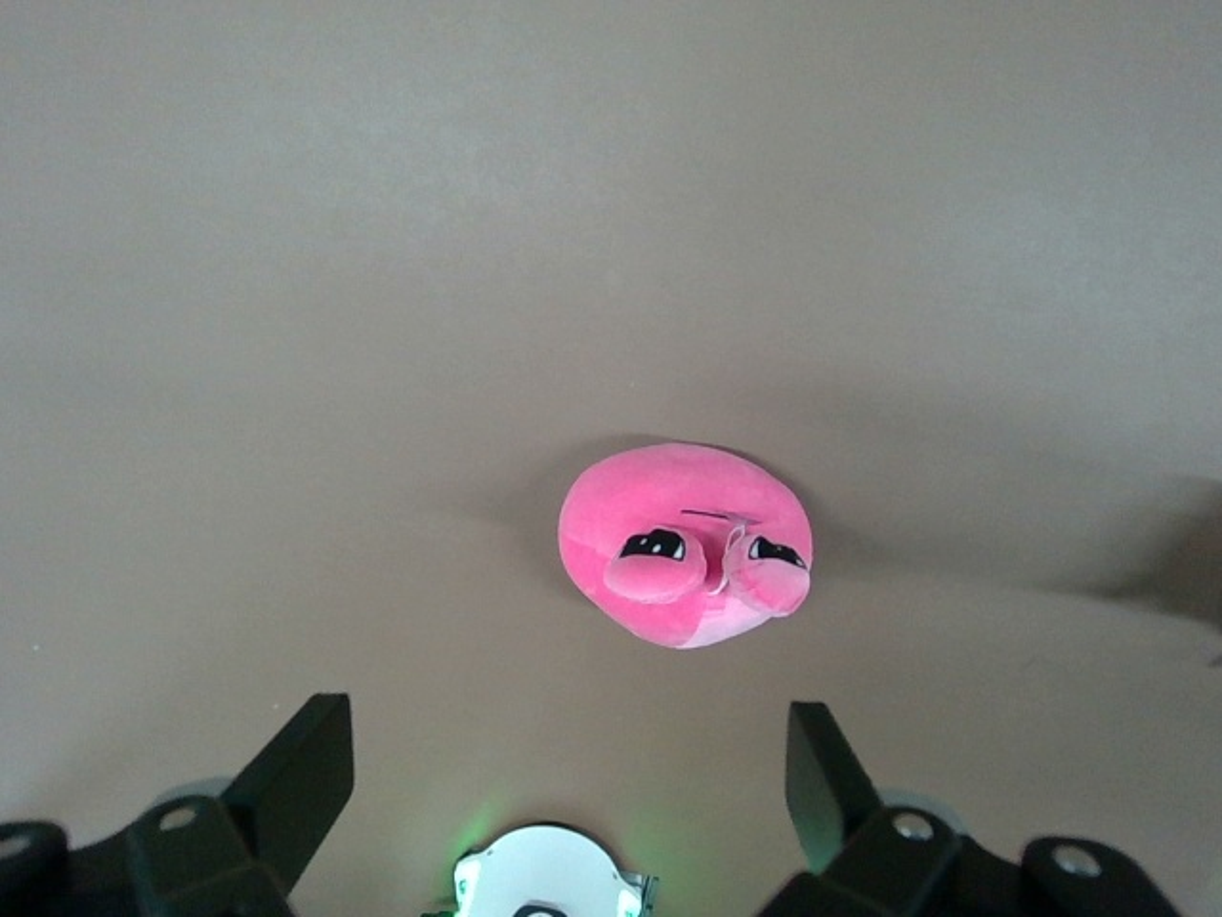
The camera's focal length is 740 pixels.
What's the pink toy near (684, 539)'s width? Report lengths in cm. 18.8 centimetres
